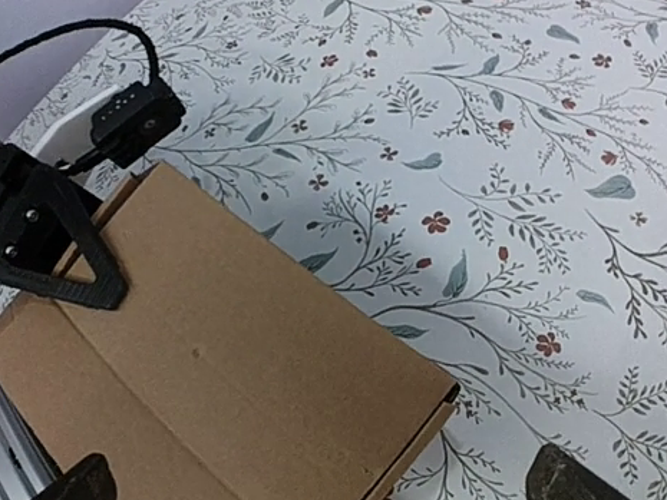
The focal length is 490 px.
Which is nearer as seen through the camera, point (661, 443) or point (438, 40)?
point (661, 443)

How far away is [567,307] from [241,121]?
0.300 m

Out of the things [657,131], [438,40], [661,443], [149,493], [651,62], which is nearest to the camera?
[149,493]

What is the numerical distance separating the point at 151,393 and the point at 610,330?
239mm

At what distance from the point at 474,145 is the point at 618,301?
0.480ft

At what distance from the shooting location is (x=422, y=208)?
31.7 cm

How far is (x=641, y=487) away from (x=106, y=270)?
28.9 centimetres

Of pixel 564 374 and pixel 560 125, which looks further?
pixel 560 125

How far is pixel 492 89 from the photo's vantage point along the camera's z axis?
348mm

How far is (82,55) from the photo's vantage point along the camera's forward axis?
2.023ft

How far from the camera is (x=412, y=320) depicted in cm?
28.3

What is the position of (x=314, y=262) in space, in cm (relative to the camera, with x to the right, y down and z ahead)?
(-1.2, 0.8, 32.0)

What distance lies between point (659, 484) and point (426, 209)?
22.0 centimetres

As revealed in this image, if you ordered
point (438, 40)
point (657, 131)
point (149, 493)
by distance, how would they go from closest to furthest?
1. point (149, 493)
2. point (657, 131)
3. point (438, 40)

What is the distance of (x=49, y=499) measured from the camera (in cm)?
6.7

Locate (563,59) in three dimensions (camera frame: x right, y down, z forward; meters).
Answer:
(0.186, -0.151, 0.343)

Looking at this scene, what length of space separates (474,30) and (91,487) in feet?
1.389

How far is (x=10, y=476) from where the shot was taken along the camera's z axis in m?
0.304

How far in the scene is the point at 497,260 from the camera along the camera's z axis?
11.22 inches

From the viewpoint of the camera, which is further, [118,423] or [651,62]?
[651,62]

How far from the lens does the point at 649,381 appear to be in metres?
0.223

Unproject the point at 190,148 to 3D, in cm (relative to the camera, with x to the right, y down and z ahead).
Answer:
(-12.7, -9.0, 41.4)

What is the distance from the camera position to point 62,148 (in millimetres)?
450
